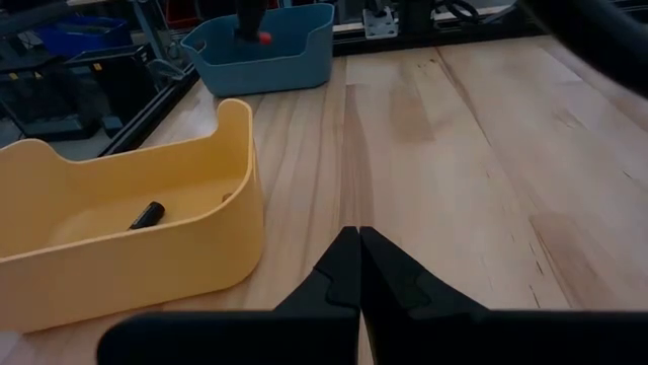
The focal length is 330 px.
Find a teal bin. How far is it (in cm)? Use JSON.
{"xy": [241, 67], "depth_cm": 42.8}
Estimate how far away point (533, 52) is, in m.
0.46
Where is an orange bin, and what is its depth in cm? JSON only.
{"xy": [86, 269], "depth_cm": 17.7}
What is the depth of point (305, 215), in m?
0.27
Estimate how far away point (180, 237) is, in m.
0.17
